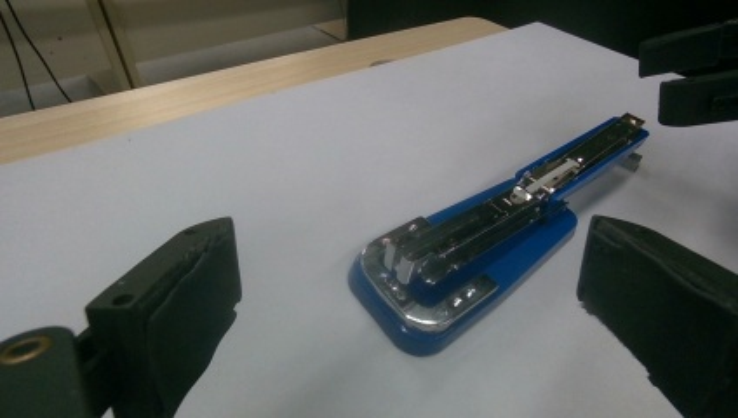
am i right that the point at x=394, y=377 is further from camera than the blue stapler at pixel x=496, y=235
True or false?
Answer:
false
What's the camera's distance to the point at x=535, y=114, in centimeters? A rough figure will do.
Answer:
32 centimeters
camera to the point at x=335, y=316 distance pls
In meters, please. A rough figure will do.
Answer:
0.17 meters
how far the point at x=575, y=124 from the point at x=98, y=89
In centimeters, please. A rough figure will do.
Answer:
139 centimeters
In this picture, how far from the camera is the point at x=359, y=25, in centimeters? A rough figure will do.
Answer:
128 centimeters
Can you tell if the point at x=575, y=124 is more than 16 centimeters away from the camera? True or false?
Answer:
true
